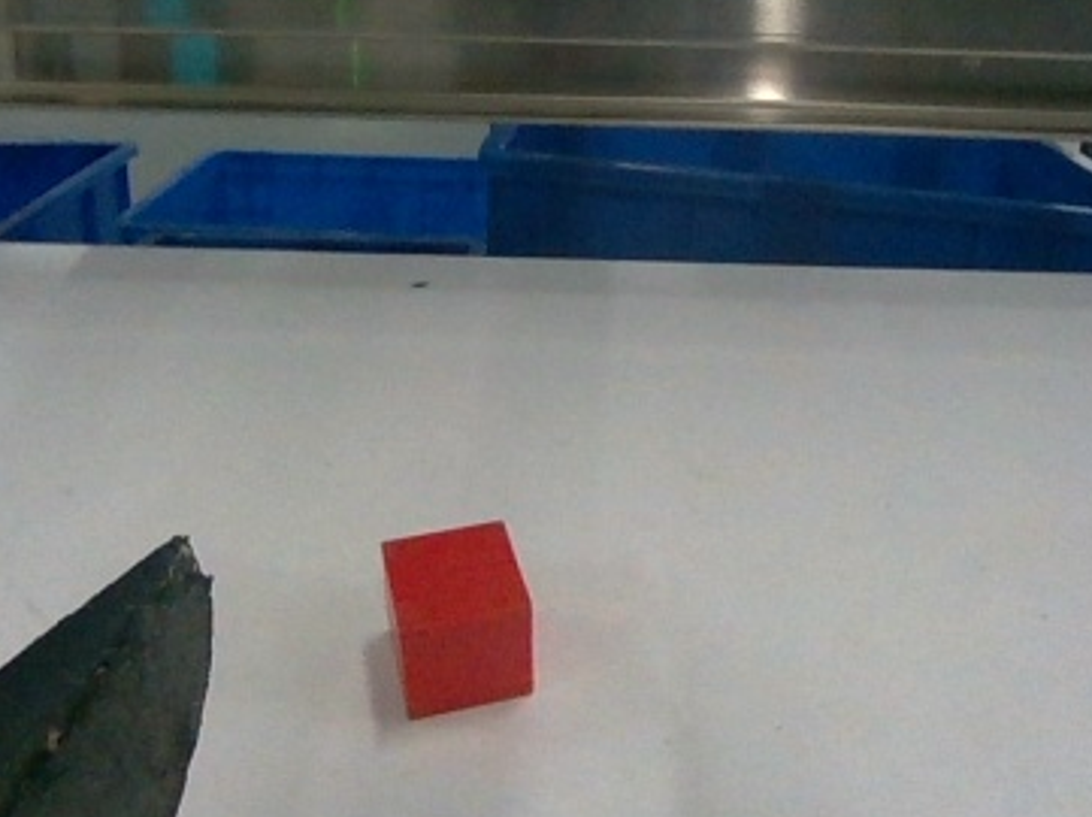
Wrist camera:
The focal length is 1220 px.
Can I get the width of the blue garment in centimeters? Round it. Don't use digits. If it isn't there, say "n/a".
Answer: n/a
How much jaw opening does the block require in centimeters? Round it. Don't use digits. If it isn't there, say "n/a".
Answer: four centimetres
